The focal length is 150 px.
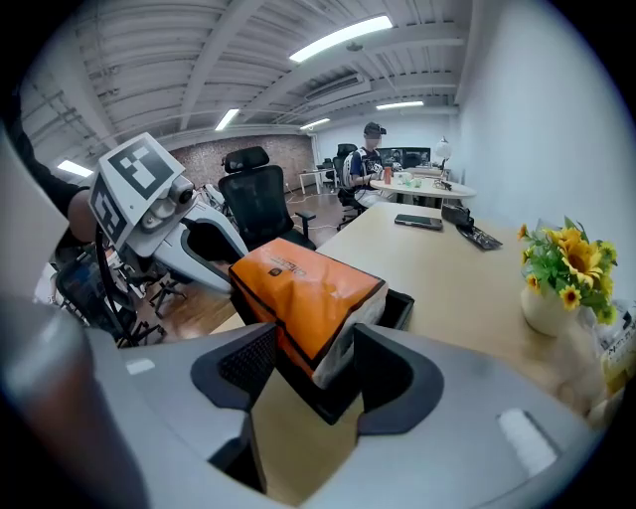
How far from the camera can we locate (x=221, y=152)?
3.526 m

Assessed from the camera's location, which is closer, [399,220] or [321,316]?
[321,316]

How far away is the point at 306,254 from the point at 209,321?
1.544m

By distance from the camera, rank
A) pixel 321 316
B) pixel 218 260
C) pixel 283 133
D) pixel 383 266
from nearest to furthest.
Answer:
pixel 321 316 < pixel 218 260 < pixel 383 266 < pixel 283 133

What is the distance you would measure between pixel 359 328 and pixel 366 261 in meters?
0.275

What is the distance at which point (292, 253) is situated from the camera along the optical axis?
0.130 m

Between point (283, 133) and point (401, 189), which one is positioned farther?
point (283, 133)

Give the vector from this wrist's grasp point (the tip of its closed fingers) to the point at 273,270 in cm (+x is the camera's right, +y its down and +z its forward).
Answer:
(-3.2, -3.4, 2.6)

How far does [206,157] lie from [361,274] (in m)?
5.218

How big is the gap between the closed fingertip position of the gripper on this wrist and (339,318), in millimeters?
31

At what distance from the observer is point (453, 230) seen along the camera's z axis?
391 mm

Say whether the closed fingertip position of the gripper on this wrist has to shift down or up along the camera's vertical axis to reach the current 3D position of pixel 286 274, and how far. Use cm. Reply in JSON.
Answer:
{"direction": "up", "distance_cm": 3.3}

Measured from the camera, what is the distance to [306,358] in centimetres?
7.5

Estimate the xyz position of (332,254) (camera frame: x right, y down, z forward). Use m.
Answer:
(0.042, 0.009, 0.390)

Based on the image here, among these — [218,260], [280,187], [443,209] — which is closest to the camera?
[218,260]

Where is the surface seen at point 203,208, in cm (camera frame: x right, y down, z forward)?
(-14.5, -5.4, 16.1)

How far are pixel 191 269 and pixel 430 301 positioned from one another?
34.5 centimetres

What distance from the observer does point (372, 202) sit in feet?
5.118

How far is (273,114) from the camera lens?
3.514 m

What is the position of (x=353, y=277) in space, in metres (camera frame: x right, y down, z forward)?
(0.026, 0.020, 0.104)

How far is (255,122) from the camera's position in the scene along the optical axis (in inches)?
147.09

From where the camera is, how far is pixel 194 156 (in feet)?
9.943

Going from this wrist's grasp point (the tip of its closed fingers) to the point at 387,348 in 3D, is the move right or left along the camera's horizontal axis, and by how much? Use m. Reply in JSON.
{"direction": "right", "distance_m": 0.039}

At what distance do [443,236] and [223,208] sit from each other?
2.610 meters

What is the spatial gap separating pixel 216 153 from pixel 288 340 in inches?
208.63

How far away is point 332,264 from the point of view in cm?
11.4

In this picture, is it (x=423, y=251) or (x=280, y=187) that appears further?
(x=280, y=187)
